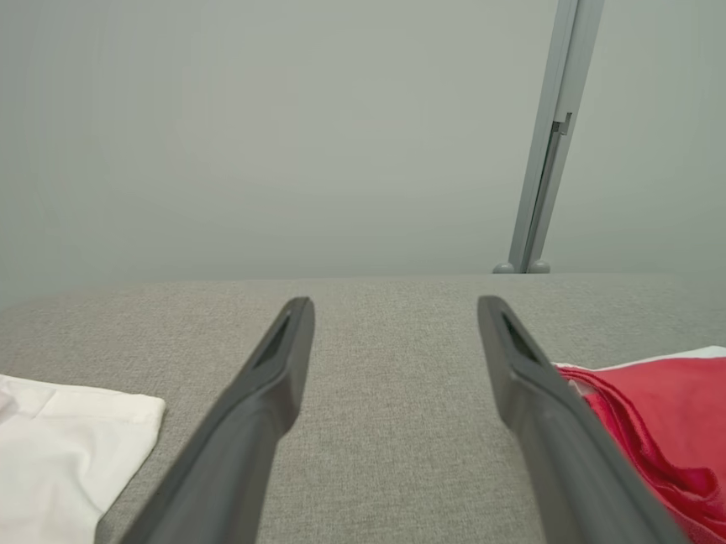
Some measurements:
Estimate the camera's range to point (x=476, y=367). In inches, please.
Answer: 11.2 inches or so.
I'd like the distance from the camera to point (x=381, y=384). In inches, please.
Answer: About 10.7 inches from the camera.
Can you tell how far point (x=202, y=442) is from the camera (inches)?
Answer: Around 2.6 inches.
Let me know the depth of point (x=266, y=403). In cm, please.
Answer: 7.6 centimetres, roughly.
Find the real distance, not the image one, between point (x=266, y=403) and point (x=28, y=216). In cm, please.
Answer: About 77.7 centimetres apart.
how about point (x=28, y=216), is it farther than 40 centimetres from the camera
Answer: yes
